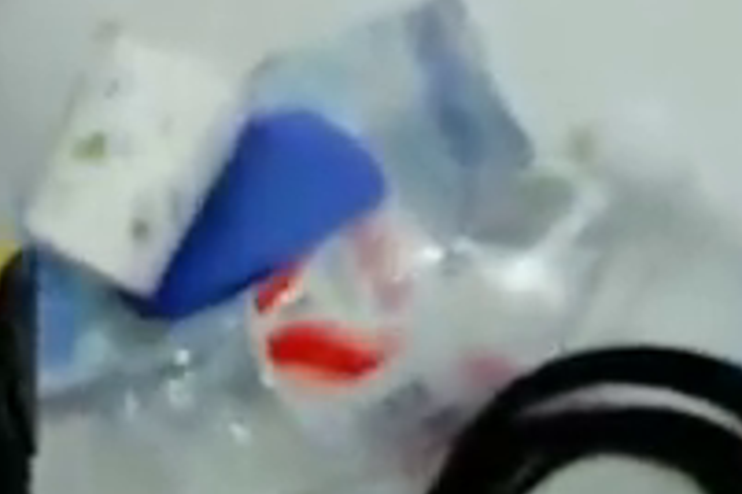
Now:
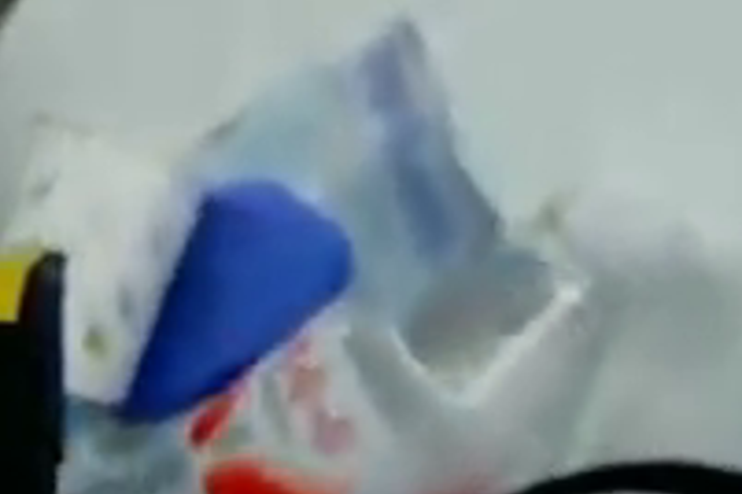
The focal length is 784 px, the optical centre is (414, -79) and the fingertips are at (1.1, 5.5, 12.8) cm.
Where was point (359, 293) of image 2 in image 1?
[393, 208]
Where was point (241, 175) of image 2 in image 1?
[281, 105]
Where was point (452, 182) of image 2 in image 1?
[489, 117]
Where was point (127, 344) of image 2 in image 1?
[167, 241]
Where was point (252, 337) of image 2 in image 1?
[285, 242]
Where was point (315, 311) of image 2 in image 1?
[348, 222]
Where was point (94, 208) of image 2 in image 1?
[160, 110]
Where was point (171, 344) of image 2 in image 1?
[205, 247]
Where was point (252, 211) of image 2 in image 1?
[290, 137]
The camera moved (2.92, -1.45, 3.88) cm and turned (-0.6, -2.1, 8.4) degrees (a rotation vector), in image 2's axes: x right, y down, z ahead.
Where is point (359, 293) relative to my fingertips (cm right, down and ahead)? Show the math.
In image 1: (393, 208)
Lens distortion: noticeable, but triangulation still works here
With the camera's turn undone = (393, 208) rotated by (0.6, 2.1, -8.4) degrees = (463, 197)
Parallax in x = 463 - 359 = 104 px
Pixels from centre = 463 - 414 = 49 px
Depth = (focal length × move right - pixels from centre × move ahead) / parallax = (784 × 2.92 - 49 × 3.88) / 104 = (2289.28 - 190.12) / 104 = 2099.16 / 104 = 20.2 cm
Right of the camera ≈ -1.5 cm
Down from the camera ≈ 10.4 cm
From the fingertips = (right, down, depth) - fingertips = (-1.5, 10.4, 20.2) - (1.1, 5.5, 12.8) = (-2.6, 4.9, 7.4) cm
Is that point where the fingertips would close? no
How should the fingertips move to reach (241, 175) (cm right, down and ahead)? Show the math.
In image 1: (281, 105)
Lens distortion: noticeable, but triangulation still works here
With the camera's turn undone = (281, 105) rotated by (0.6, 2.1, -8.4) degrees = (338, 111)
Parallax in x = 338 - 241 = 97 px
Pixels from centre = 338 - 414 = -76 px
Depth = (focal length × move right - pixels from centre × move ahead) / parallax = (784 × 2.92 - (-76) × 3.88) / 97 = (2289.28 - (-294.88)) / 97 = 2584.16 / 97 = 26.6 cm
Right of the camera ≈ -6.2 cm
Down from the camera ≈ 9.1 cm
From the fingertips = (right, down, depth) - fingertips = (-6.2, 9.1, 26.6) - (1.1, 5.5, 12.8) = (-7.3, 3.6, 13.8) cm
Is that point where the fingertips would close? no
